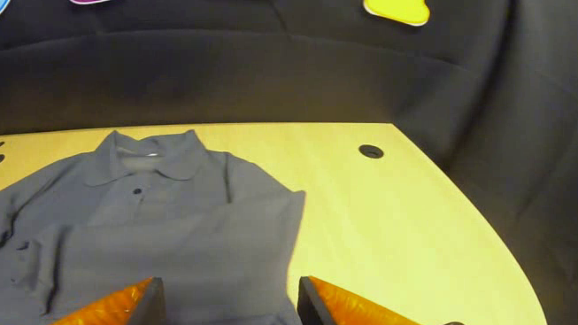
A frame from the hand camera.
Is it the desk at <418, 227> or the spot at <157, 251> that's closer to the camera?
the spot at <157, 251>

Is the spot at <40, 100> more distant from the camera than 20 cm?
yes

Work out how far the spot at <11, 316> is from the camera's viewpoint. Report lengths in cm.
about 14.6 cm

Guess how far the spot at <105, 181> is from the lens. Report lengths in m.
about 0.386 m

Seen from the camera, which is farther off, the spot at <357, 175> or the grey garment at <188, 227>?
the spot at <357, 175>

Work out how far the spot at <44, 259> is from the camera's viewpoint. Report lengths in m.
about 0.225 m

